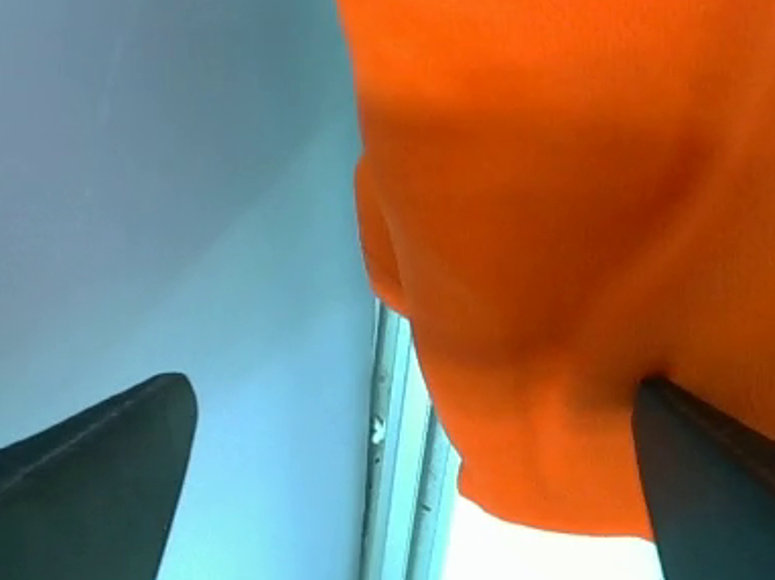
> Check the distance from my fingertips to the orange t-shirt at [715, 102]. [meters]
Close to 0.073 metres.
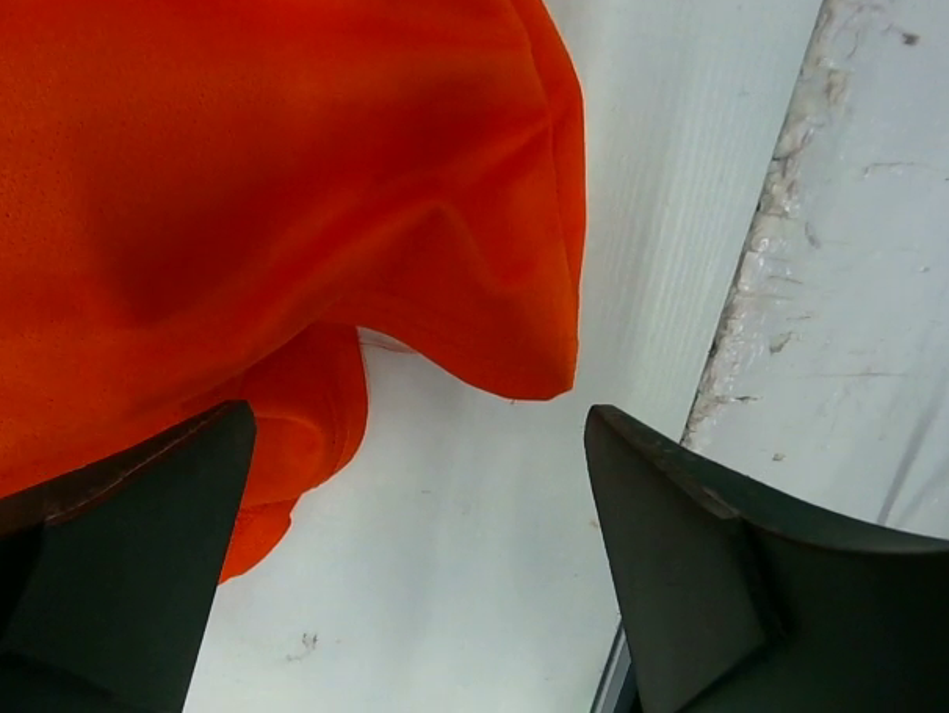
> Check the distance from my fingertips to the orange t-shirt at [184, 166]. [meters]
Close to 0.077 metres.
